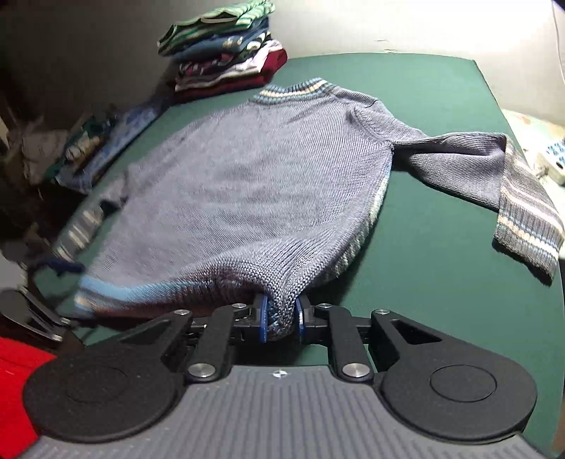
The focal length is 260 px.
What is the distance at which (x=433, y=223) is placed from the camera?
8.71 inches

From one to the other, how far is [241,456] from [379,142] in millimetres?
313

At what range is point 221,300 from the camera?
14.3cm

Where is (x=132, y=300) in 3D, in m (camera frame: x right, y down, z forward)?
(-0.117, 0.054, 0.176)

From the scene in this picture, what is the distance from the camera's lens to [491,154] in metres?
0.227

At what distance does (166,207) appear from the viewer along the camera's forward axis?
0.329 metres

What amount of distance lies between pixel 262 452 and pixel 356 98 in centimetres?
43.8

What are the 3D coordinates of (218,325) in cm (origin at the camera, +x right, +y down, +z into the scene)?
(-2.1, 3.1, 8.2)

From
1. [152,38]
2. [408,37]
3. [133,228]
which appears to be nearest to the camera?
[133,228]

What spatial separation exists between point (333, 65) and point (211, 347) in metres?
0.644

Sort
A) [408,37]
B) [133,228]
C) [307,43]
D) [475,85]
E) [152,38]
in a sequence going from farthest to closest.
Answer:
[152,38], [307,43], [408,37], [475,85], [133,228]

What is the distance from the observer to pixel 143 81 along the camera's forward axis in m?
0.826

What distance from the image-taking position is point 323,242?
0.156m

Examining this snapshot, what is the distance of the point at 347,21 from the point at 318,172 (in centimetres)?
53.0

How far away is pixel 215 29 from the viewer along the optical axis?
17.47 inches

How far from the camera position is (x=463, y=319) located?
6.37 inches

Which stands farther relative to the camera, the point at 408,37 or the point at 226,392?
the point at 408,37

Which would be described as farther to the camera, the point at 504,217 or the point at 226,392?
the point at 504,217

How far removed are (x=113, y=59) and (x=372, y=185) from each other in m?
1.159

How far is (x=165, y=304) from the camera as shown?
0.527ft

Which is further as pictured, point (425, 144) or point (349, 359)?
point (425, 144)

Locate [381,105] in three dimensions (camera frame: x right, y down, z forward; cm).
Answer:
(14.9, -18.9, 34.1)

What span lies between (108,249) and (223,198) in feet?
0.593
